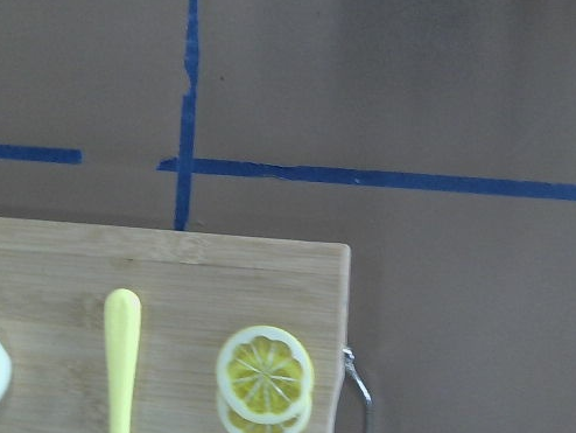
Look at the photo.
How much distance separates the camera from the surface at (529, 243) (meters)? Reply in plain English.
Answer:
The estimated depth of the surface at (529, 243) from the camera is 0.324 meters.
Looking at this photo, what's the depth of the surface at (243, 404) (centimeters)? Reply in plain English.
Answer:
The distance from the camera to the surface at (243, 404) is 32.9 centimeters.
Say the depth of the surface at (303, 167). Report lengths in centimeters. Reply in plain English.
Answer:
The surface at (303, 167) lies at roughly 34.4 centimeters from the camera.
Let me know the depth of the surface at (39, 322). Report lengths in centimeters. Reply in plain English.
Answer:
The surface at (39, 322) is at a depth of 35.8 centimeters.
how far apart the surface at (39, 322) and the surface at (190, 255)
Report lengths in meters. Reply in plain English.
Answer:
Measured in 3D, the distance from the surface at (39, 322) to the surface at (190, 255) is 0.112 meters.
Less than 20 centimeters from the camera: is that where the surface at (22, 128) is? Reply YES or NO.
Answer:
NO
